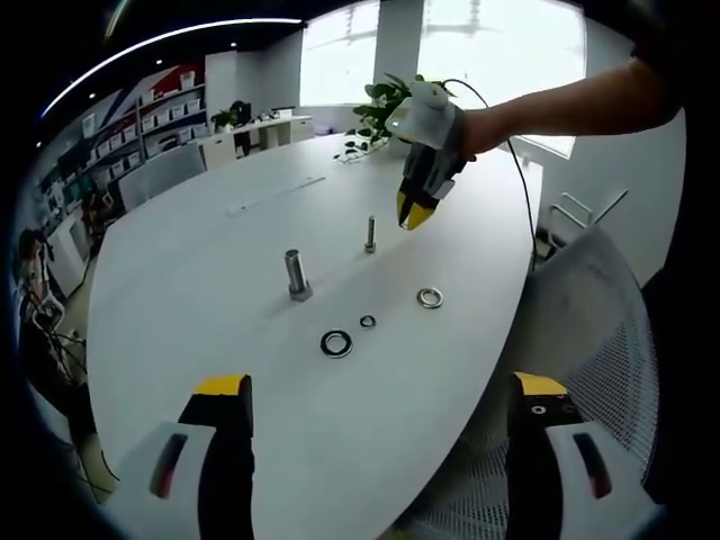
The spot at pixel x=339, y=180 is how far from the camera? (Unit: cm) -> That's 63 centimetres.
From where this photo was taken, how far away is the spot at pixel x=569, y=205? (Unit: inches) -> Maybe 54 inches.
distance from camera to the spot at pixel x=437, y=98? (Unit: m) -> The spot at pixel x=437, y=98 sits about 0.18 metres away.
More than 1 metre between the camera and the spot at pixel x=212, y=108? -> yep
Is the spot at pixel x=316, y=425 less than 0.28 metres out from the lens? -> yep
